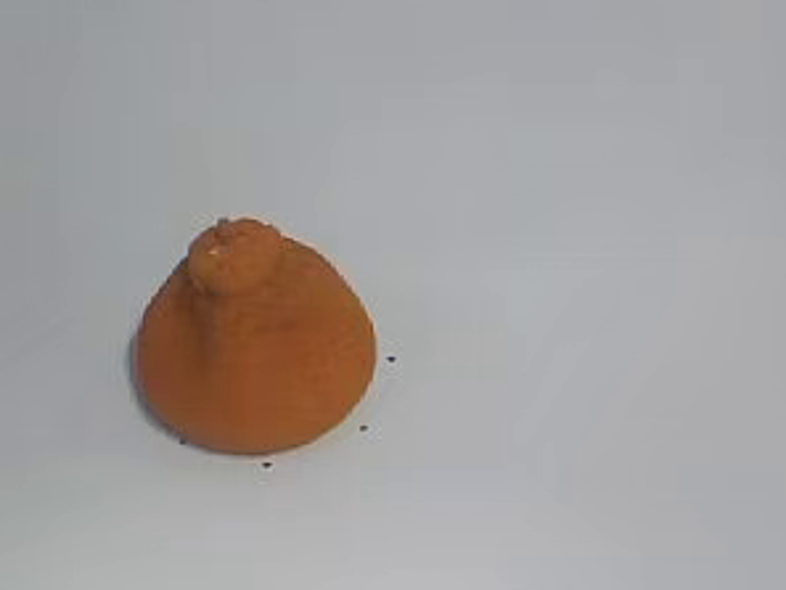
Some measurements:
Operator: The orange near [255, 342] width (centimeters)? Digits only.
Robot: 9.5
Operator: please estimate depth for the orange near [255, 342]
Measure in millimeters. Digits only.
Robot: 543
